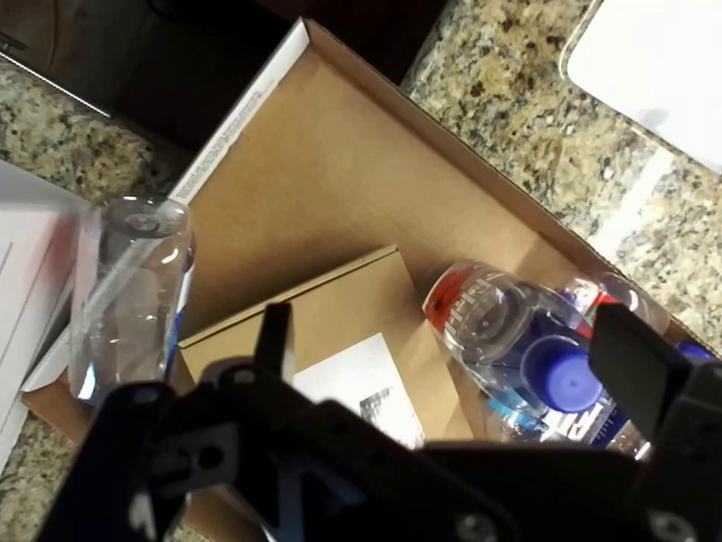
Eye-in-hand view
### Could you estimate how far the tray at column 348, row 172 is from the camera in cm?
roughly 40.6 cm

### As seen in the photo, which lies farther from the camera: the point at column 434, row 97 or the point at column 175, row 460?
the point at column 434, row 97

### Check whether the point at column 443, row 85 lies at a greater depth than the point at column 492, row 480.
yes

### The point at column 234, row 456 is how far from the camera in cm?
roughly 11.6 cm

